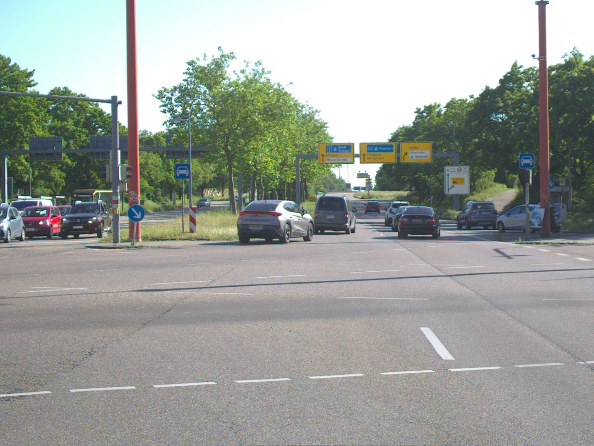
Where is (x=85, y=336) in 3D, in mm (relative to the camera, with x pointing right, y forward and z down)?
(-2407, 14563, 1288)

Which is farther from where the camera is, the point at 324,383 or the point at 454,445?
the point at 324,383

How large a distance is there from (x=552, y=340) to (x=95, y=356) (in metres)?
5.16

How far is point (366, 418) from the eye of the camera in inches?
370

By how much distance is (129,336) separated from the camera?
14644 mm

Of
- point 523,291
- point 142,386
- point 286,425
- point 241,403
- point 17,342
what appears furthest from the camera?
point 523,291

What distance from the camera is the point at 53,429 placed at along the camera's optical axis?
8784mm

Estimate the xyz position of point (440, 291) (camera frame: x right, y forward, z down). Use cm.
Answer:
(242, 2143, 114)

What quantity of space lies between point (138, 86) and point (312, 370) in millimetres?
37109

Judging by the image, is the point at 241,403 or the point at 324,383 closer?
the point at 241,403

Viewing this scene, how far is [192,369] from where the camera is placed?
11836 millimetres

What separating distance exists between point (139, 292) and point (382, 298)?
4.17 metres

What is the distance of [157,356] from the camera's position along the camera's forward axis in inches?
501

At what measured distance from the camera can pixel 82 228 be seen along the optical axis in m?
54.9

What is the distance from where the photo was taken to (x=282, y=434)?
28.6 feet

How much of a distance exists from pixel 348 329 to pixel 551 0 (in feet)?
137

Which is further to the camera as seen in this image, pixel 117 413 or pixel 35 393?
pixel 35 393

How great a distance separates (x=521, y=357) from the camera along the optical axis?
1269 centimetres

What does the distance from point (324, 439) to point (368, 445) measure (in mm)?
302

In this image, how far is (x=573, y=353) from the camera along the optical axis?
13.2 meters

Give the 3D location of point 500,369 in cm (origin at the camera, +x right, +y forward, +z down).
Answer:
(191, 1189, 137)

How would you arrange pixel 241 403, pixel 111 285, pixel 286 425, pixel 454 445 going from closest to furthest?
pixel 454 445
pixel 286 425
pixel 241 403
pixel 111 285

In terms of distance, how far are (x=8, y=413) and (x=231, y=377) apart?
2395mm
